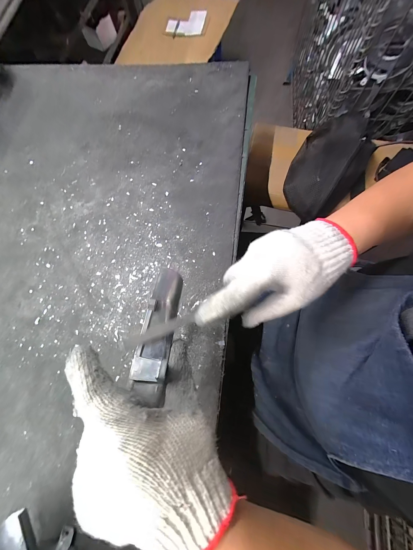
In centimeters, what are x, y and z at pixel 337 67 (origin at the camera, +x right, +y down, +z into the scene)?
(44.8, -70.9, 74.1)

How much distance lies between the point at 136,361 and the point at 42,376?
261 millimetres

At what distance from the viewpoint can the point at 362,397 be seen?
0.234m

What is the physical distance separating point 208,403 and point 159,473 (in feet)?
0.621

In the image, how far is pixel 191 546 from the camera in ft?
0.481

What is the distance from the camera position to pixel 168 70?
1.581 ft

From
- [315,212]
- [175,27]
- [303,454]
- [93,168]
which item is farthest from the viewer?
[175,27]

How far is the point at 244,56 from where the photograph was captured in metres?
1.521

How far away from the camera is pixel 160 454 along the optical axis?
143 mm

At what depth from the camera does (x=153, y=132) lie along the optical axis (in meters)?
0.455

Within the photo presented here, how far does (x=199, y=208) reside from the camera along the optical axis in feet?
1.312

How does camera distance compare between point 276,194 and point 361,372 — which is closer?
point 361,372

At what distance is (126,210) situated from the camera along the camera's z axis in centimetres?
40.9

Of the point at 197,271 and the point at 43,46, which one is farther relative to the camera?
the point at 43,46

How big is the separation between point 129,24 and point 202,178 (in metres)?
1.491

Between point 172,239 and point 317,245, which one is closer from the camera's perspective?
point 317,245

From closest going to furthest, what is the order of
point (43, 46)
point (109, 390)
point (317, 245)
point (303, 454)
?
point (109, 390), point (317, 245), point (303, 454), point (43, 46)

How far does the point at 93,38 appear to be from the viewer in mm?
1040

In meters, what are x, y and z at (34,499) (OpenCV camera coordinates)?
(-0.235, 0.306, 0.295)

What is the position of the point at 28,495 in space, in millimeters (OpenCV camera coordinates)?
(-244, 303, 297)

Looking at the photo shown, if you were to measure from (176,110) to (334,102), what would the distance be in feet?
1.881

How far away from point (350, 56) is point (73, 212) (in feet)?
3.023

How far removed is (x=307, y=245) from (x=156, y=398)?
0.206m
